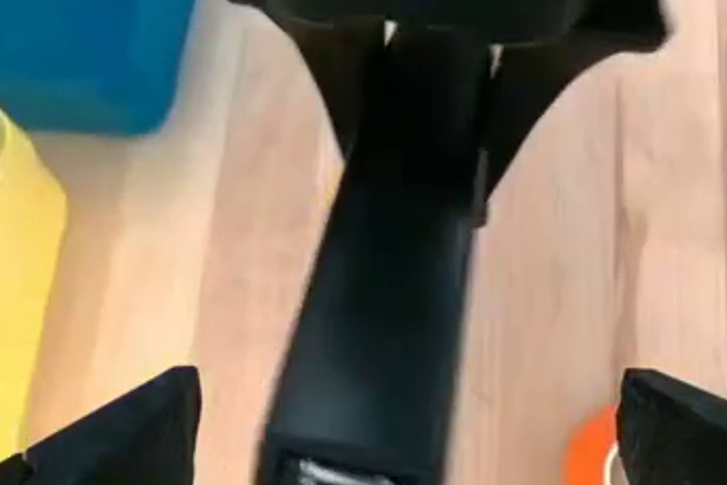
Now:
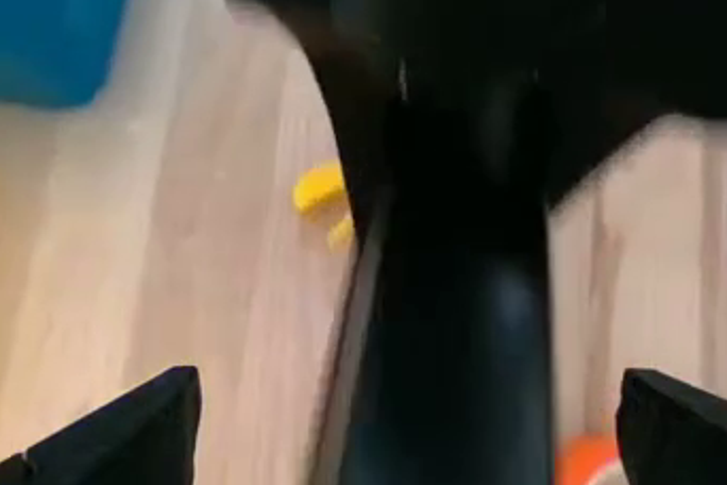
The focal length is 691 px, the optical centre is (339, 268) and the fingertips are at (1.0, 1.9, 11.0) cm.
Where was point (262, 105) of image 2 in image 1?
[305, 118]
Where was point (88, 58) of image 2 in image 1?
[153, 88]
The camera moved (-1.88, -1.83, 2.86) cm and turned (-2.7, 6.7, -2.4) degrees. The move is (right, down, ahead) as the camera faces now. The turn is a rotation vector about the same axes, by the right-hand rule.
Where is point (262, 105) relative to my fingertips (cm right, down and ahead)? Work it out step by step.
Match in image 1: (305, 118)
Lens distortion: small
Without the rotation = (305, 118) rotated by (2.7, -6.7, 2.4) degrees = (229, 78)
Shift in x = 229 - 262 = -33 px
Pixels from centre = 229 - 339 = -110 px
Depth = (focal length * move right - pixels from centre * move ahead) / shift = (691 * (-1.88) - (-110) * 2.86) / (-33) = (-1299.08 - (-314.6)) / (-33) = -984.48 / (-33) = 29.8 cm
Right of the camera = (x - centre x) * depth / focal length = (262 - 339) * 29.8 / 691 = -3.3 cm
Down from the camera = (y - centre y) * depth / focal length = (105 - 268) * 29.8 / 691 = -7.0 cm
Offset = (right, down, depth) - fingertips = (-3.3, -7.0, 29.8) - (1.0, 1.9, 11.0) = (-4.3, -8.9, 18.8) cm
Is that point where the fingertips would close? no
